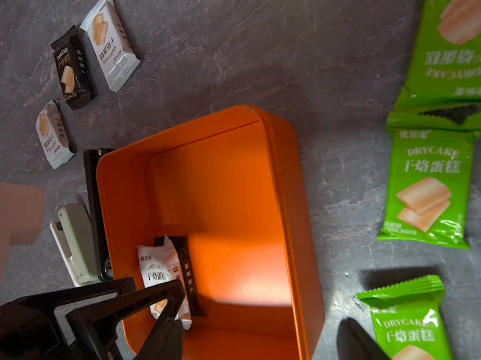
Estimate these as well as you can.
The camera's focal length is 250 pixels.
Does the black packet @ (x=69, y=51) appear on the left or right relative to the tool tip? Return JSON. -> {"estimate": "left"}
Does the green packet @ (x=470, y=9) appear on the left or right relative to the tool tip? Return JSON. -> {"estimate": "right"}
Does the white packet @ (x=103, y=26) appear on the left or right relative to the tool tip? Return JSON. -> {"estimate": "left"}
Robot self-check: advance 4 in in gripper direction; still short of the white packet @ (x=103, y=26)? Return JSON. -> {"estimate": true}
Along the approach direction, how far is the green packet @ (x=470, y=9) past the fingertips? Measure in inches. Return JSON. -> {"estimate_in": 4.2}
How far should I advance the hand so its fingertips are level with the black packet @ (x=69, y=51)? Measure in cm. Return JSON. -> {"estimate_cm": 28.9}
